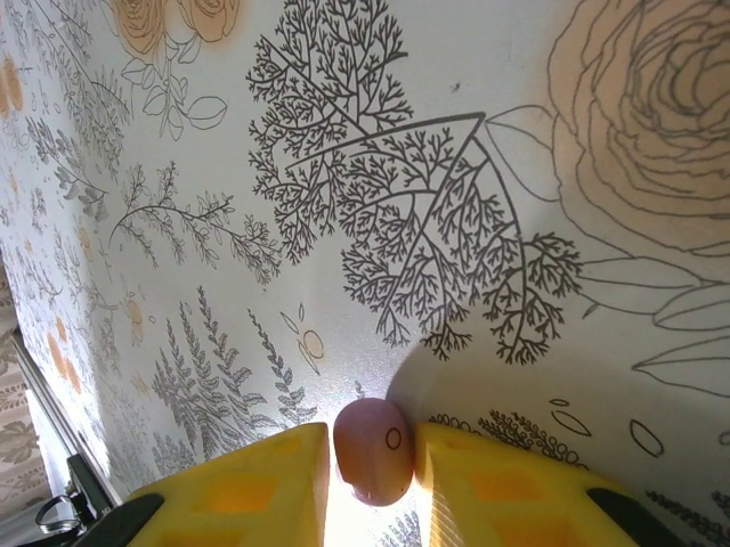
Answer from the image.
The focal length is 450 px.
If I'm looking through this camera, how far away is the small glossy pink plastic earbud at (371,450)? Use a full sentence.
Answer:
In this image, the depth of the small glossy pink plastic earbud at (371,450) is roughly 8.7 centimetres.
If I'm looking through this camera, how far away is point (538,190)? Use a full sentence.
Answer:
In this image, the depth of point (538,190) is roughly 6.4 centimetres.
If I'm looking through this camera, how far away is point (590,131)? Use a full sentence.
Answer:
In this image, the depth of point (590,131) is roughly 5.8 centimetres.
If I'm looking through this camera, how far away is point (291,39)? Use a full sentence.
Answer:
In this image, the depth of point (291,39) is roughly 9.1 centimetres.
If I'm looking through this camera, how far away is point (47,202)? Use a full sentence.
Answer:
In this image, the depth of point (47,202) is roughly 25.9 centimetres.
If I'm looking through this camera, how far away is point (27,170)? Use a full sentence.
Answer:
In this image, the depth of point (27,170) is roughly 27.2 centimetres.
